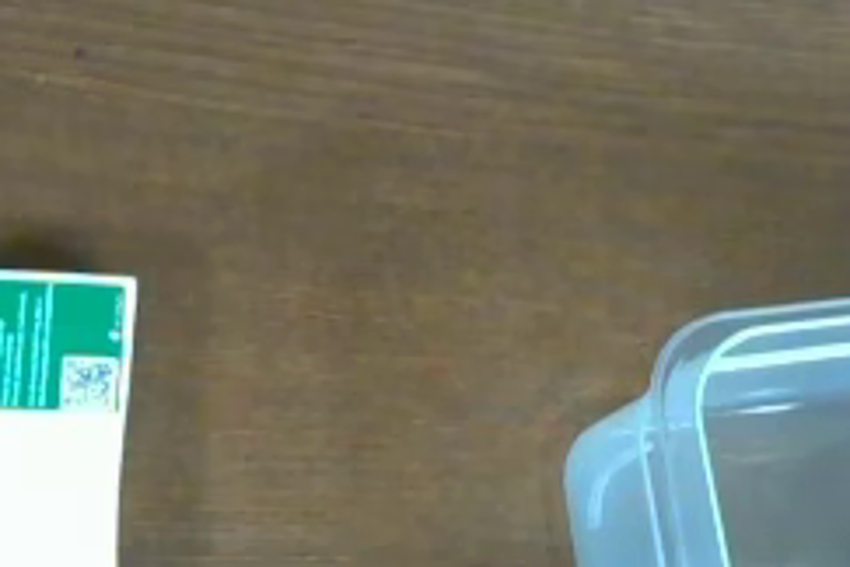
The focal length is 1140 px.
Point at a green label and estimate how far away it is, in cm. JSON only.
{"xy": [50, 316], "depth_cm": 28.4}
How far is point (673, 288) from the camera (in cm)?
34.9
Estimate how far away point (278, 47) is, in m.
0.351
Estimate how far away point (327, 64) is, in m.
0.352
